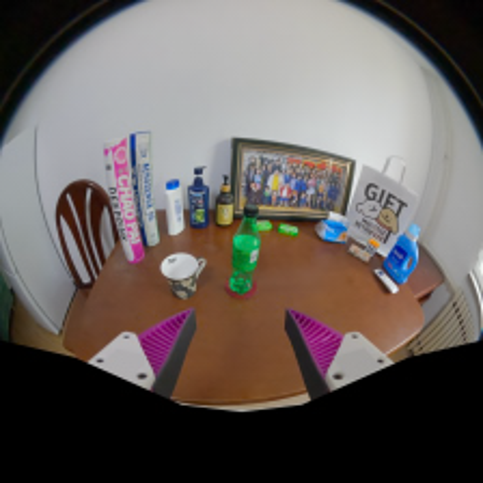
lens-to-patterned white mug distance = 48.5 cm.
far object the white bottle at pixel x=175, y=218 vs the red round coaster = The white bottle.
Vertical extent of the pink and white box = 38.2 cm.
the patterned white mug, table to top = 9.3 cm.
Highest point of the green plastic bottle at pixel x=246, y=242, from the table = 24.1 cm.
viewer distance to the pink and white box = 34.5 cm.
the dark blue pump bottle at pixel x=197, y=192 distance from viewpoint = 66.1 cm.
